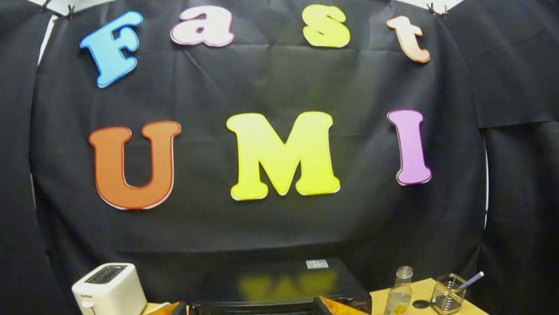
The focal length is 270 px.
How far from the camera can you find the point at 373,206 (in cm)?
78.1

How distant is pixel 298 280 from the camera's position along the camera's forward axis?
44.2 centimetres

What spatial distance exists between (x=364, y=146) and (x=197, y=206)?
557 millimetres

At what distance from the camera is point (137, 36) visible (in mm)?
749

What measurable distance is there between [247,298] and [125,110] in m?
0.698

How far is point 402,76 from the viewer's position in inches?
33.85

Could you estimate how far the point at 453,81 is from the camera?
0.878 metres

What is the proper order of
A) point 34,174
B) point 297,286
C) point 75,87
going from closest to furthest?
point 297,286 < point 34,174 < point 75,87

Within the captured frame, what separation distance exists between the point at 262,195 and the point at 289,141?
0.202 metres

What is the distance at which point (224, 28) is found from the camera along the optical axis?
0.804m

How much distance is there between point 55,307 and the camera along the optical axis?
0.472m

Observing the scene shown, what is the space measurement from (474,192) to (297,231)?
0.742 metres

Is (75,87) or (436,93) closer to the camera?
(75,87)

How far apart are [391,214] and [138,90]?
929 mm

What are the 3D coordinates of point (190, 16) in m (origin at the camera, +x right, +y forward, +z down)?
(-0.301, 0.793, -0.603)

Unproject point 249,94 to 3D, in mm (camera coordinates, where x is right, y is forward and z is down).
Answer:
(-88, 800, -227)

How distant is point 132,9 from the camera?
75.3 centimetres

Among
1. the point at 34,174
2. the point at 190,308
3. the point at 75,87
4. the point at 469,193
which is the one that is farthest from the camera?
the point at 469,193

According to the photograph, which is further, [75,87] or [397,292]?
[75,87]

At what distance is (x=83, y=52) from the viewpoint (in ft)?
2.232

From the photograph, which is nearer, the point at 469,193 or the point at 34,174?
the point at 34,174

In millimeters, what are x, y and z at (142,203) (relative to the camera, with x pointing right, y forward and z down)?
(-397, 674, 143)

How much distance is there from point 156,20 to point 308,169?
818 millimetres
